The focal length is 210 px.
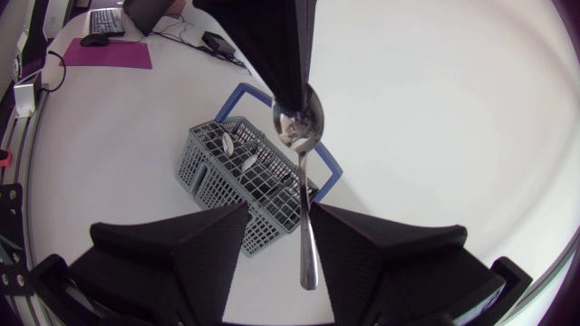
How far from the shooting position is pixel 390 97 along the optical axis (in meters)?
0.640

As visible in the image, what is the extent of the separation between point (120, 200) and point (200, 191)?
0.142 metres

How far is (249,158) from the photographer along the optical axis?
307 mm

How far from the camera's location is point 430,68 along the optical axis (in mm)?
531

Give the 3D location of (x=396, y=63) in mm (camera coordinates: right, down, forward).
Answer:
(410, -318, 606)

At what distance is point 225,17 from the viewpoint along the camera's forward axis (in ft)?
0.221

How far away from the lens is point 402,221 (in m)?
0.634

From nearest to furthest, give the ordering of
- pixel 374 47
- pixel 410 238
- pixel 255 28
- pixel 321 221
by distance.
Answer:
1. pixel 410 238
2. pixel 255 28
3. pixel 321 221
4. pixel 374 47

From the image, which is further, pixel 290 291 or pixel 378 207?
pixel 378 207

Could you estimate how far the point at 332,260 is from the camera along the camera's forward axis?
3.38 inches

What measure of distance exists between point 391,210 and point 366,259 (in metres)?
0.735

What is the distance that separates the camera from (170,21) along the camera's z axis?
1013mm

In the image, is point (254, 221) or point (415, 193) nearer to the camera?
point (254, 221)

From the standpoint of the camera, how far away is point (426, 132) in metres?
0.571

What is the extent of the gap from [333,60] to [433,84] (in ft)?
1.327

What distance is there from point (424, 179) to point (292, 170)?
0.510 meters

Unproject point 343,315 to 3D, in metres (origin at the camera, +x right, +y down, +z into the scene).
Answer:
(0.029, 0.075, 0.070)

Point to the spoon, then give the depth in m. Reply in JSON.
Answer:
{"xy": [297, 127], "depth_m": 0.115}
